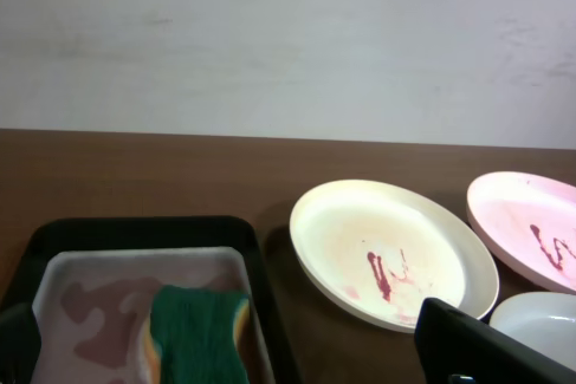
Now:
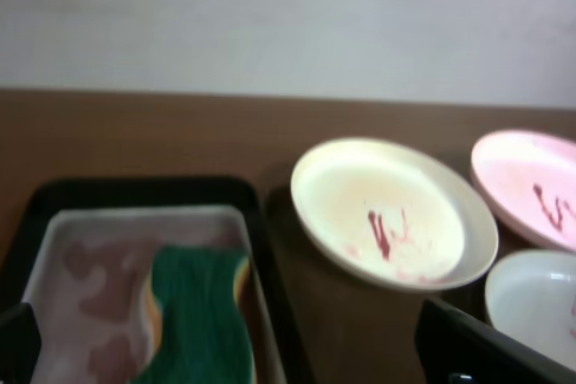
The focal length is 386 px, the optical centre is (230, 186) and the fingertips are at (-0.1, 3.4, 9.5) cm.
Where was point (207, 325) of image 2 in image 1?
[206, 369]
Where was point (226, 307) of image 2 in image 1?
[226, 351]
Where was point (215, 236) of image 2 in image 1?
[215, 277]
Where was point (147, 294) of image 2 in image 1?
[145, 337]
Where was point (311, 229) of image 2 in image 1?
[311, 270]
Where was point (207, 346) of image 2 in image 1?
out of view
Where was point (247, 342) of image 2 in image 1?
out of view
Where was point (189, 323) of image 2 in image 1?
[188, 367]
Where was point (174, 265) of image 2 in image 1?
[173, 306]
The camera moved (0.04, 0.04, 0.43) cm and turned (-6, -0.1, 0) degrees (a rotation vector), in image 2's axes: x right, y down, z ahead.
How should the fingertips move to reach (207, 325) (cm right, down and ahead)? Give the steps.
Match in image 1: (206, 369)
Lens distortion: small
Without the rotation = (206, 369) rotated by (6, 0.1, 0) degrees = (208, 322)
Shift in y = 322 - 325 = -3 px, too small to triangulate
Depth: about 23.7 cm
Right of the camera = (x - centre x) * depth / focal length = (207 - 230) * 23.7 / 386 = -1.4 cm
Down from the camera = (y - centre y) * depth / focal length = (325 - 186) * 23.7 / 386 = 8.5 cm
Offset = (right, down, depth) - fingertips = (-1.4, 8.5, 23.7) - (-0.1, 3.4, 9.5) = (-1.3, 5.1, 14.2) cm
Is that point where the fingertips would close? no
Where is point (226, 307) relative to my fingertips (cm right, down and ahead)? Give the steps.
Match in image 1: (226, 351)
Lens distortion: small
Without the rotation = (226, 351) rotated by (6, 0.1, 0) degrees = (227, 305)
Shift in y = 305 - 307 = -2 px, too small to triangulate
Depth: about 24.9 cm
Right of the camera = (x - centre x) * depth / focal length = (226 - 230) * 24.9 / 386 = -0.3 cm
Down from the camera = (y - centre y) * depth / focal length = (307 - 186) * 24.9 / 386 = 7.8 cm
Offset = (right, down, depth) - fingertips = (-0.3, 7.8, 24.9) - (-0.1, 3.4, 9.5) = (-0.2, 4.4, 15.4) cm
Is that point where the fingertips would close? no
